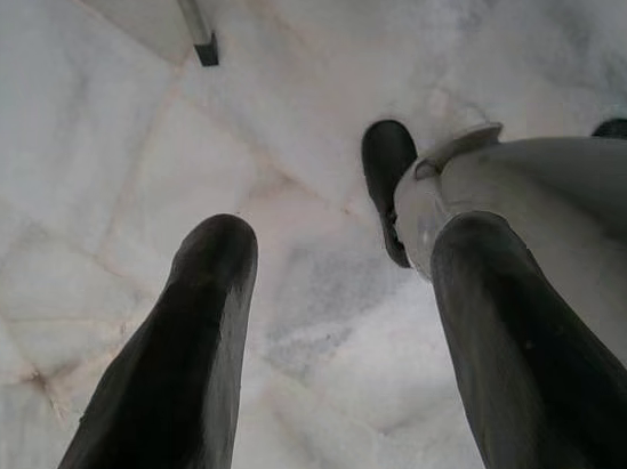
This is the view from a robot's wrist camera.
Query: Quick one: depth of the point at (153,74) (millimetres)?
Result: 550 mm
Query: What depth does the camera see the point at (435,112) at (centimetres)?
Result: 54.9 cm
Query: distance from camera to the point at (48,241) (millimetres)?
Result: 605 mm
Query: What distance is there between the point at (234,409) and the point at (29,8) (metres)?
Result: 0.638 m
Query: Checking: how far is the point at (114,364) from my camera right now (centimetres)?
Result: 6.3 cm
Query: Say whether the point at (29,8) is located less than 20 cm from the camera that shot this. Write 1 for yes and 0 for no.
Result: 0
